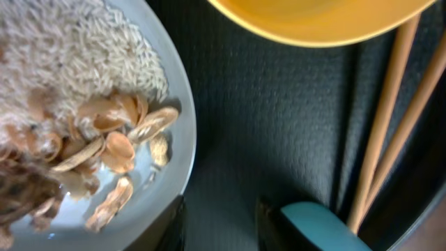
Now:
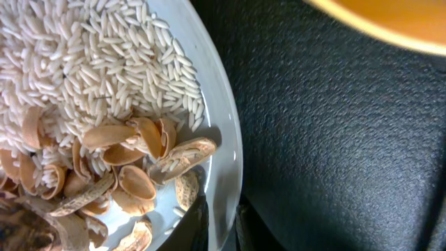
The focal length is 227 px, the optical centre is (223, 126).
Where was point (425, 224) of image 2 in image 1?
[337, 162]
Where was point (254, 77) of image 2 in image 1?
[213, 66]
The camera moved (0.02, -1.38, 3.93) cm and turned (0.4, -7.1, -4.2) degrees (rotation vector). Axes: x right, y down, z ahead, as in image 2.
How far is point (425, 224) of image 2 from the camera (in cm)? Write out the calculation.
In image 1: (337, 162)
Lens distortion: small
Without the rotation = (337, 162) rotated by (-0.4, 7.1, 4.2) degrees = (372, 176)
Parallax in x = 372 - 425 = -53 px
Pixels from centre = 372 - 223 = 149 px
Depth = (focal length × move right - pixels from centre × move ahead) / parallax = (227 × 0.02 - 149 × 3.93) / (-53) = (4.54 - 585.57) / (-53) = -581.03 / (-53) = 11.0 cm
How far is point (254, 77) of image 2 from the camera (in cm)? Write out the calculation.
In image 1: (213, 66)
Lens distortion: small
Without the rotation = (213, 66) rotated by (-0.4, 7.1, 4.2) degrees = (246, 68)
Parallax in y = 68 - 77 = -9 px, too small to triangulate
Depth by eye ≈ 9.1 cm
